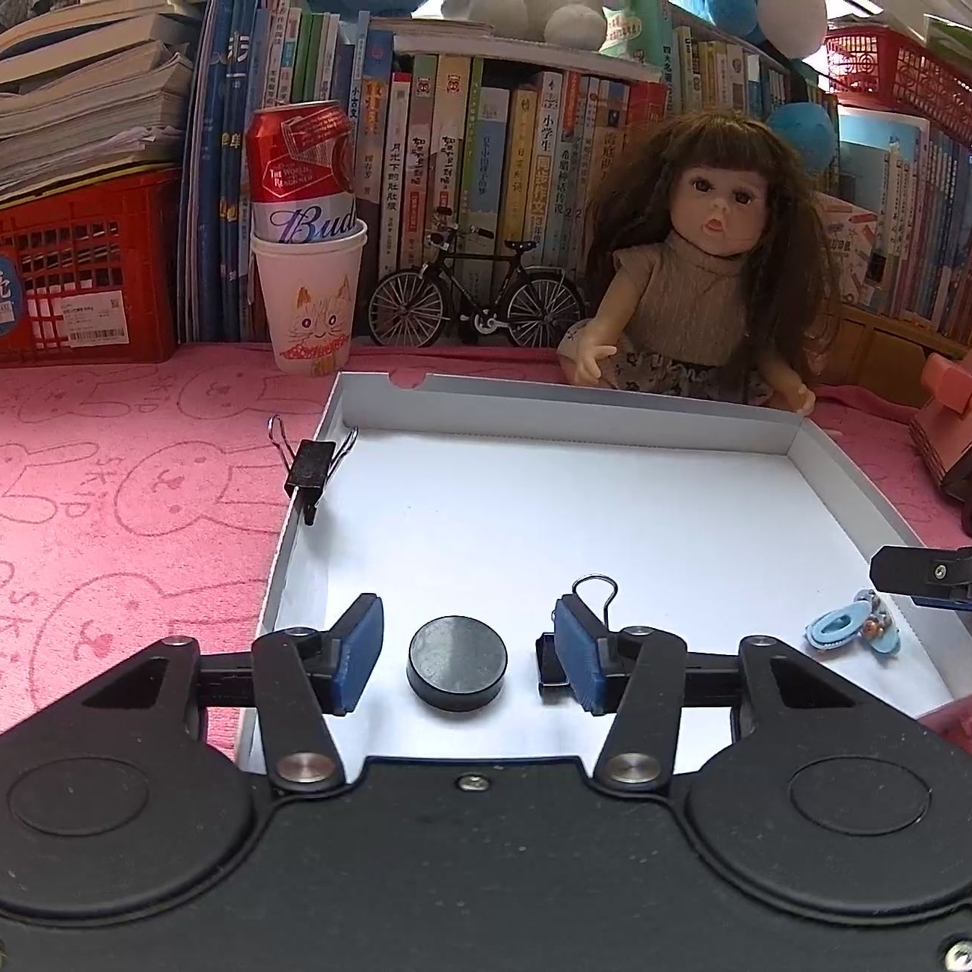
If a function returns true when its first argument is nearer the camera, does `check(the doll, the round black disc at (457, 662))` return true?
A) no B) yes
A)

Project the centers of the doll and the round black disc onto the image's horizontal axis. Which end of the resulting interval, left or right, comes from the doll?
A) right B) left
A)

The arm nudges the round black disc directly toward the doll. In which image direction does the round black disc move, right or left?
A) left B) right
B)

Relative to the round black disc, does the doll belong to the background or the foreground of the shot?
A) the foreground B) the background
B)

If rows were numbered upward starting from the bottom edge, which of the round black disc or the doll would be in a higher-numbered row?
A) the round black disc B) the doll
B)

